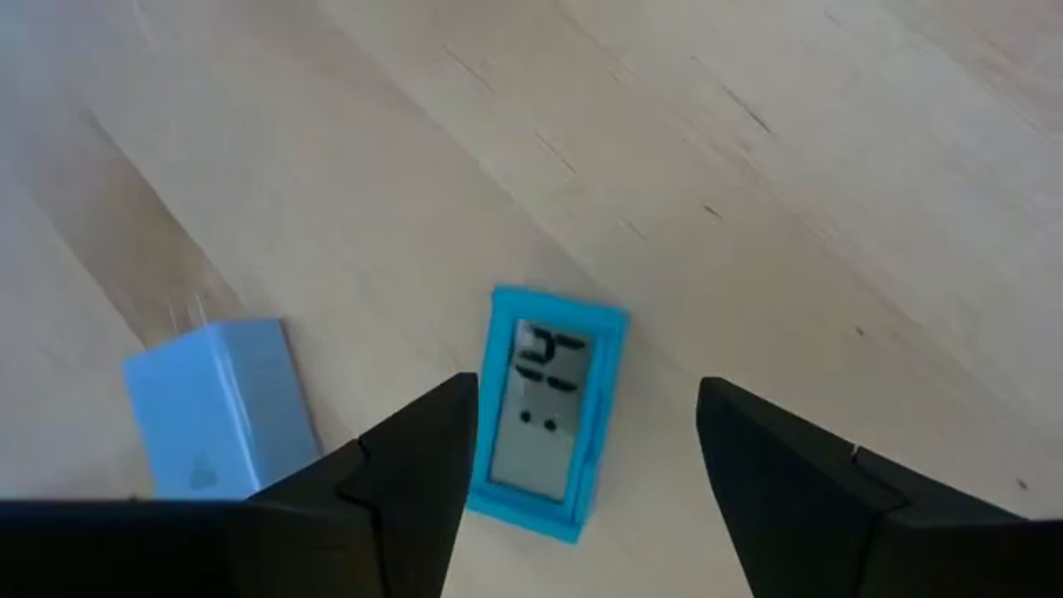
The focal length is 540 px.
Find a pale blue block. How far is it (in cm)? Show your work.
Location: (218, 417)
Opposite edges: (141, 437), (301, 387)
Span in pixels = √((301 − 141)² + (437 − 387)²) = 168 px
True span ≈ 5.0 cm
Depth = focal length × true span / span in pixels = 540 × 5.0 / 168 = 16.1 cm
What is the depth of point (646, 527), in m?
0.15
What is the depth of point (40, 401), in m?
0.23
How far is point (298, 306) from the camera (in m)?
0.18
